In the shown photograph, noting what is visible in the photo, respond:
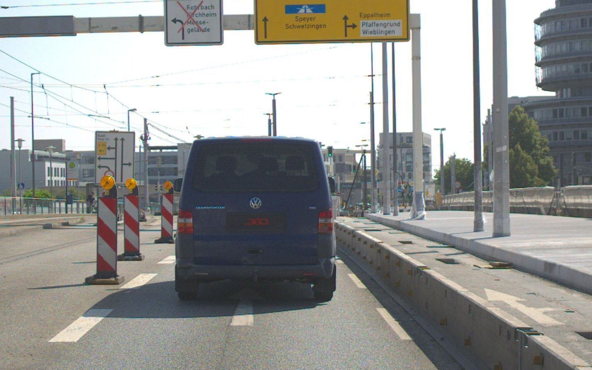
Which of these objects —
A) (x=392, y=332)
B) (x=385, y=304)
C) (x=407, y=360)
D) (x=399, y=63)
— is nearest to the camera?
(x=407, y=360)

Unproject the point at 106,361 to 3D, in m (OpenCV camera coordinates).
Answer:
(-1.51, 1.40, 11.16)

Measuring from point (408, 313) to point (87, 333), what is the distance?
3.85 metres

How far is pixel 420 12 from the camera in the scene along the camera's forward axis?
52566 mm

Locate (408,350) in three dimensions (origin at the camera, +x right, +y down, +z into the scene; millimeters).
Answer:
(961, 1403, 12023)

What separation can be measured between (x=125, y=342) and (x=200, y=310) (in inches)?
117

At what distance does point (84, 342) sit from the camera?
12384 millimetres

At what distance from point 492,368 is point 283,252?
538cm

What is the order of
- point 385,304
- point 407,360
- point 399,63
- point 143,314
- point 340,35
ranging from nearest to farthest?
point 407,360, point 143,314, point 385,304, point 340,35, point 399,63

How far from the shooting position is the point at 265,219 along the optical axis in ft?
50.5

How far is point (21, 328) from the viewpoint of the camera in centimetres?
1356

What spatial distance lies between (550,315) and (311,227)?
274 cm

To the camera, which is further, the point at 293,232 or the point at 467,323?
the point at 293,232

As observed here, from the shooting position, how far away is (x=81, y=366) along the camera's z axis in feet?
35.9

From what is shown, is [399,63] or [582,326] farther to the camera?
[399,63]

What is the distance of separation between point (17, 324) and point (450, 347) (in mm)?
4400

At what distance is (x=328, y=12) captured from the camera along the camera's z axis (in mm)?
52646

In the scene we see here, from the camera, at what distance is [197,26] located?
173ft

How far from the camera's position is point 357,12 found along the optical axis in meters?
52.6

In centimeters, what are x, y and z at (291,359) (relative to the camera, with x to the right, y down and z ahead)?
(-4, 140, 1137)

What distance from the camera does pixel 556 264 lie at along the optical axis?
866 inches

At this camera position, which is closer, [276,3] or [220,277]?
[220,277]

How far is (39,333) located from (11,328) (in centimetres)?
43
